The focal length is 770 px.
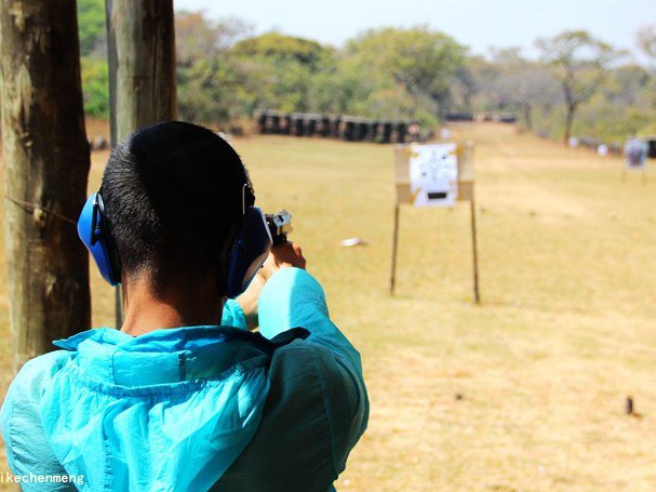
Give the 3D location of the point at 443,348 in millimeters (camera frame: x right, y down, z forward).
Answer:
(921, 817, 6140)

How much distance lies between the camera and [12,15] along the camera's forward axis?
218 cm

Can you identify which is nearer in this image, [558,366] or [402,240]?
[558,366]

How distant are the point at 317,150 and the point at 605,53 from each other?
92.3ft

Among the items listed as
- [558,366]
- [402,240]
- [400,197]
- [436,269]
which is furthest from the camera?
[402,240]

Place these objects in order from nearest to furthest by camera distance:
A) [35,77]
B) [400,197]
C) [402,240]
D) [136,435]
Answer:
[136,435] → [35,77] → [400,197] → [402,240]

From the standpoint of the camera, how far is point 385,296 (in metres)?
7.84

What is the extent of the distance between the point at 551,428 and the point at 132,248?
3861 millimetres

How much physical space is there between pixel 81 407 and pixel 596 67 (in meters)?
53.6

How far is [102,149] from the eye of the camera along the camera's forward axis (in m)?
21.2

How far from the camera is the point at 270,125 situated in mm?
35566

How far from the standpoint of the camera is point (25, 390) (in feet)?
3.76

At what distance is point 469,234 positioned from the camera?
1217 centimetres

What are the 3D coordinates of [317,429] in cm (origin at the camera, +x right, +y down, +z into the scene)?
(-2, 27, 113)

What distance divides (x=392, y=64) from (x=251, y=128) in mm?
19509

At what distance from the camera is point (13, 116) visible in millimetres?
2251

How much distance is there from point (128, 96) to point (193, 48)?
35945 millimetres

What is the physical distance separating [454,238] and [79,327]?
9610mm

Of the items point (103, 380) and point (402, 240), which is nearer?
point (103, 380)

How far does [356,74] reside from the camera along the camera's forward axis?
4486 centimetres

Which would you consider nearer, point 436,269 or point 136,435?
point 136,435

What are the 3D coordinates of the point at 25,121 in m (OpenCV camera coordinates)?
(-0.89, -0.36, 2.25)

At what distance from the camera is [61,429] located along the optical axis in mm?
1122
